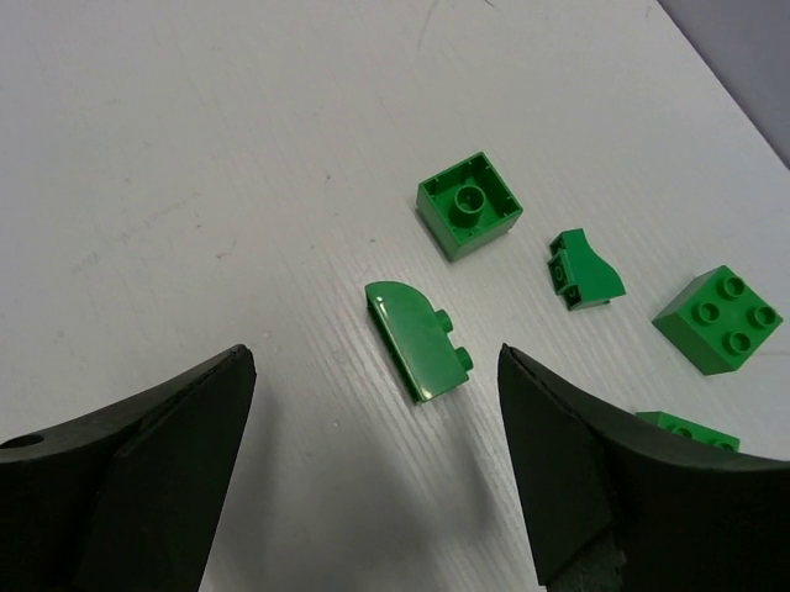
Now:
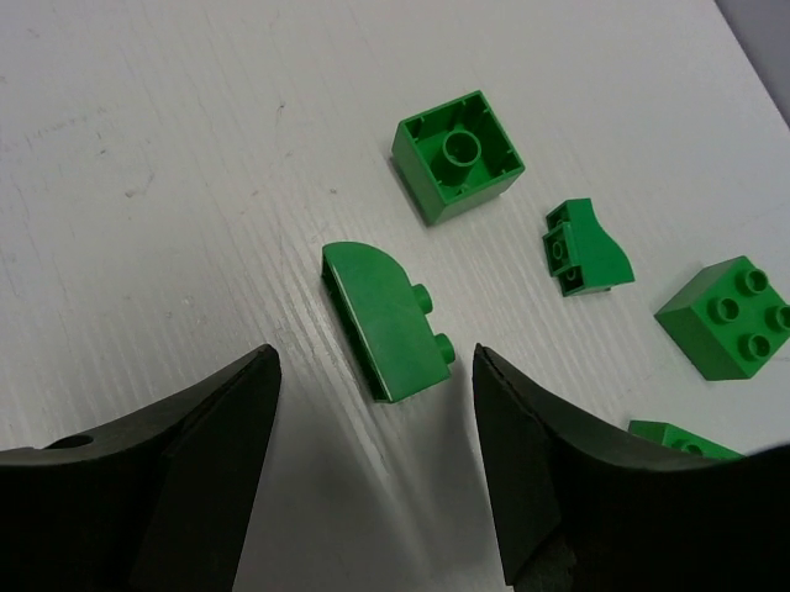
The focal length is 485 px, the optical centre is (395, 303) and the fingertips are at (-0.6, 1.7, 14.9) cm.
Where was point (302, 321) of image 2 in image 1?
[354, 344]
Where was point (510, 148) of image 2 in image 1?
[509, 195]
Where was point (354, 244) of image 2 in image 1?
[388, 283]
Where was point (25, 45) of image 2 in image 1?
[142, 153]
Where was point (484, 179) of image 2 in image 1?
[493, 220]
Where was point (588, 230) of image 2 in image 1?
[582, 254]
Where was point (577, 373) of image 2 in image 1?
[584, 374]
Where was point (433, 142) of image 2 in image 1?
[448, 195]
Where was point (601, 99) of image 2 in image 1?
[593, 142]
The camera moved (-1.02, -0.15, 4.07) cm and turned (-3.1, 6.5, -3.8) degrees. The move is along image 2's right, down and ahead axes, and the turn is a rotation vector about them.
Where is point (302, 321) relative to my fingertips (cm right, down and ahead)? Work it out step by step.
Same point in image 1: (354, 344)
Lens distortion: small
Corrected for the turn = (354, 344) rotated by (3.1, -6.5, 3.8) degrees = (296, 313)
Disparity in y = 313 - 321 = -8 px, too small to triangulate
Depth ≈ 16.0 cm
Right of the camera = (x - centre x) * depth / focal length = (302 - 395) * 16.0 / 485 = -3.1 cm
Down from the camera = (y - centre y) * depth / focal length = (321 - 303) * 16.0 / 485 = 0.6 cm
Offset = (right, down, depth) - fingertips = (-3.1, 0.6, 16.0) - (-0.6, 1.7, 14.9) = (-2.5, -1.1, 1.1) cm
Between the fingers? maybe
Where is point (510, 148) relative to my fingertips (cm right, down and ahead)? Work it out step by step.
Same point in image 1: (509, 195)
Lens distortion: small
Corrected for the turn = (509, 195) rotated by (3.1, -6.5, 3.8) degrees = (461, 176)
Disparity in x = 461 - 510 = -49 px
Pixels from centre = 461 - 395 = 66 px
Depth = (focal length * move right - pixels from centre * move ahead) / disparity = (485 * (-1.02) - 66 * 4.07) / (-49) = (-494.7 - 268.62) / (-49) = -763.32 / (-49) = 15.6 cm
Right of the camera = (x - centre x) * depth / focal length = (510 - 395) * 15.6 / 485 = 3.7 cm
Down from the camera = (y - centre y) * depth / focal length = (148 - 303) * 15.6 / 485 = -5.0 cm
Offset = (right, down, depth) - fingertips = (3.7, -5.0, 15.6) - (-0.6, 1.7, 14.9) = (4.3, -6.7, 0.7) cm
Between the fingers? no
